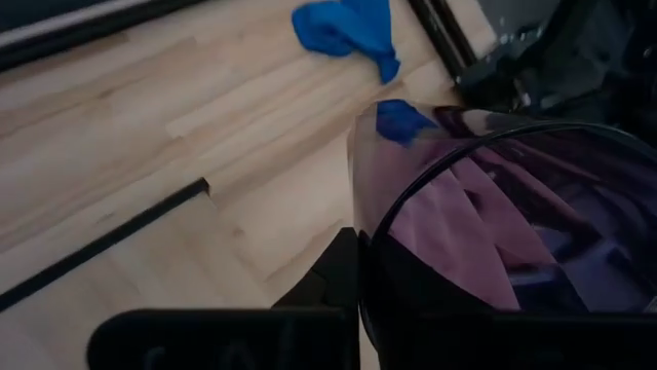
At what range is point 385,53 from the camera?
57.7cm

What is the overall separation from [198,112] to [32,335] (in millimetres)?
300

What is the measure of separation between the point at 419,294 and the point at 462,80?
68.1 cm

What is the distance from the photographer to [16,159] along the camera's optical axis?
1.208ft

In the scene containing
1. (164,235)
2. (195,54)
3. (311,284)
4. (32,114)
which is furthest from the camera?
(195,54)

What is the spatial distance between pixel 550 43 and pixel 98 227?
0.707m

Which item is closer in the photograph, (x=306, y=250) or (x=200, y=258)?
(x=200, y=258)

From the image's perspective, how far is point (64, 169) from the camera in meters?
0.385

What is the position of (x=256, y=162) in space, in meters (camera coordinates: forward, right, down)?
(0.482, -0.108, -0.036)

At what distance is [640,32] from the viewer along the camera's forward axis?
436mm

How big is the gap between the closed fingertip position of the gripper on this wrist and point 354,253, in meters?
0.027

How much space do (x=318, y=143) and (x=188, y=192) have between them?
27.1cm

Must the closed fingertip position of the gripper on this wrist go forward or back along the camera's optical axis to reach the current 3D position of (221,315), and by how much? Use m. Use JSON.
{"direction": "back", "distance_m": 0.075}

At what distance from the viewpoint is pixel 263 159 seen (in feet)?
1.598

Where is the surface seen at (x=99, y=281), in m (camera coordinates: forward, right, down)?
(0.276, -0.194, 0.078)

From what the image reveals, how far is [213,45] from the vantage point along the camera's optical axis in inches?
18.59

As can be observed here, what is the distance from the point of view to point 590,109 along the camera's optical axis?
1.513ft

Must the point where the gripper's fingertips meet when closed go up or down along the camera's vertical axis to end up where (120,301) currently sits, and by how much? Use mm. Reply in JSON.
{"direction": "down", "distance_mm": 77}

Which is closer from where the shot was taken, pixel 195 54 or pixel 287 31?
pixel 195 54

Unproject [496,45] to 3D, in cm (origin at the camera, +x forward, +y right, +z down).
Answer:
(72.5, 36.4, -31.3)

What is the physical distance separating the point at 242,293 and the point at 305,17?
1.405 ft

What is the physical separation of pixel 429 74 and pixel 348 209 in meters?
0.321

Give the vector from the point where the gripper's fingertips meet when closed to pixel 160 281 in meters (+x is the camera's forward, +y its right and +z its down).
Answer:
(0.184, -0.162, 0.064)

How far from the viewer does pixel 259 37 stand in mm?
503

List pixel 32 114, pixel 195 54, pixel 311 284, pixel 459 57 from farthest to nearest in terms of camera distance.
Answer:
1. pixel 459 57
2. pixel 195 54
3. pixel 32 114
4. pixel 311 284

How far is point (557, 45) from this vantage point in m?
0.522
